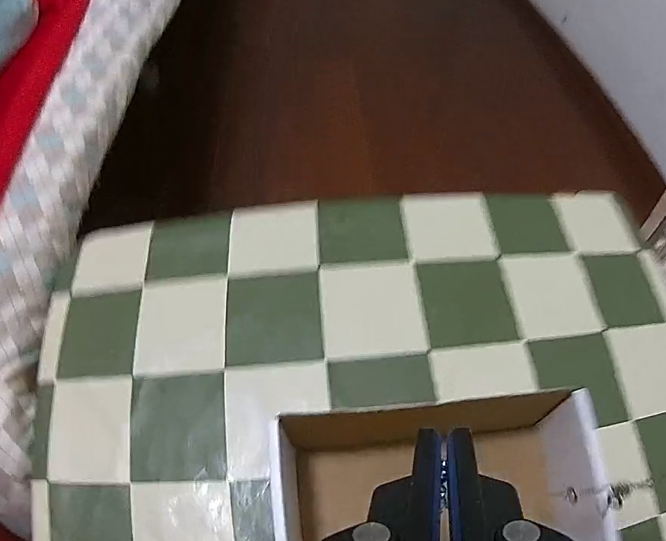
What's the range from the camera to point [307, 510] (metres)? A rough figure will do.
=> ~0.25 meters
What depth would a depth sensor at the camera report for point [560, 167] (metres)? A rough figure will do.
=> ~1.04 meters
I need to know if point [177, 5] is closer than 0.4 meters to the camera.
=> no
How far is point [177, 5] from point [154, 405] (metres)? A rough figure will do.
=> ~0.84 meters
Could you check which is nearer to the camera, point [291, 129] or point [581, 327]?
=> point [581, 327]
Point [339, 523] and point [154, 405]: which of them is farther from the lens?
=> point [154, 405]
